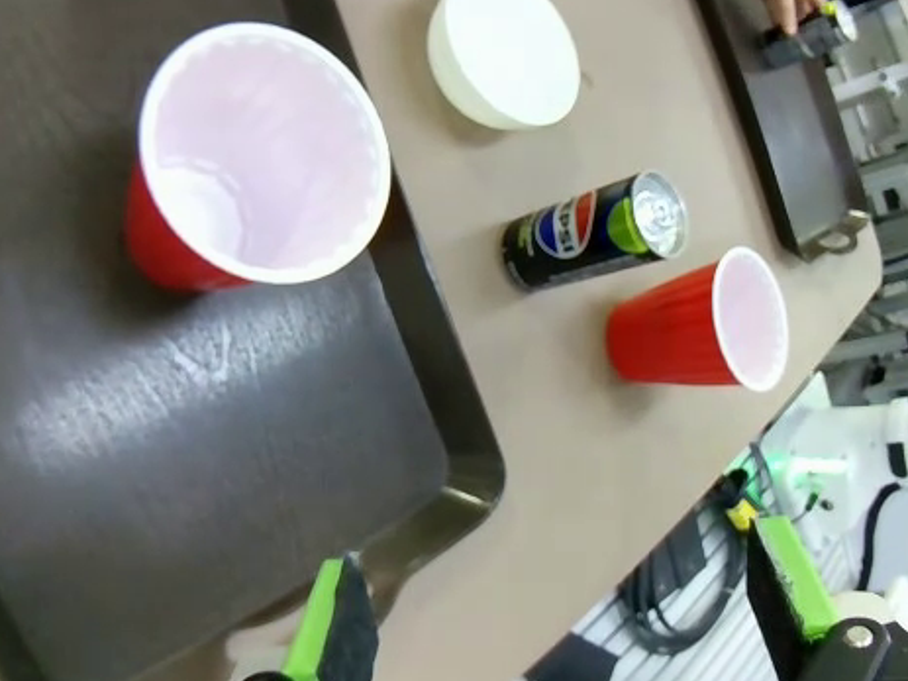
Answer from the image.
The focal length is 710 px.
### Width of the dark drink can please.
A) 2 inches
B) 1 inch
A

### Give me the depth of the dark drink can.
A) 10 inches
B) 25 inches
C) 7 inches
D) 16 inches
D

